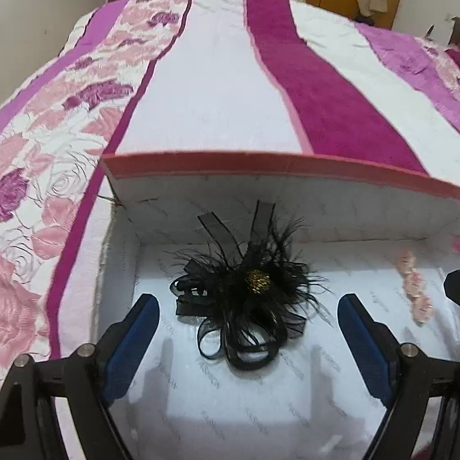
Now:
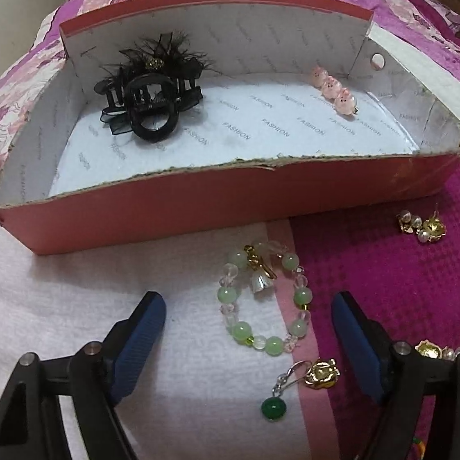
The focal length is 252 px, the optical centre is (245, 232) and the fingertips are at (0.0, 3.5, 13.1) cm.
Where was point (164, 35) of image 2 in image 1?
[262, 204]
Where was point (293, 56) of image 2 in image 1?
[385, 227]
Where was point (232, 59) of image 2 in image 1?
[328, 228]
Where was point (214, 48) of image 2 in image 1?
[313, 217]
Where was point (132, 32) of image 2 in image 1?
[217, 191]
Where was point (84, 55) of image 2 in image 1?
[143, 203]
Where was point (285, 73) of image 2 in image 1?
[373, 242]
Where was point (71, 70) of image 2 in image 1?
[123, 216]
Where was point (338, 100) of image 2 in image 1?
[418, 305]
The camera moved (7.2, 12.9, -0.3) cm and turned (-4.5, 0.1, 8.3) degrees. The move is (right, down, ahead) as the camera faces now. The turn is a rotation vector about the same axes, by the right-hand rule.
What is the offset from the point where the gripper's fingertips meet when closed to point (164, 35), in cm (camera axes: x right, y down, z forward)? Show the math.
Same point in image 1: (262, 204)
Lens distortion: too large to triangulate
Depth ≈ 14.9 cm
Right of the camera ≈ -6.5 cm
Down from the camera ≈ -16.0 cm
Offset = (right, down, depth) - fingertips = (-6.5, -16.0, 14.9) - (0.0, 3.5, 13.1) = (-6.5, -19.5, 1.8) cm
Between the fingers? no
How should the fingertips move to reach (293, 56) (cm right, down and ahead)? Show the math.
Same point in image 1: (385, 227)
Lens distortion: too large to triangulate
Depth ≈ 19.1 cm
Right of the camera ≈ 4.5 cm
Down from the camera ≈ -16.5 cm
Offset = (right, down, depth) - fingertips = (4.5, -16.5, 19.1) - (0.0, 3.5, 13.1) = (4.5, -20.0, 6.0) cm
Between the fingers? no
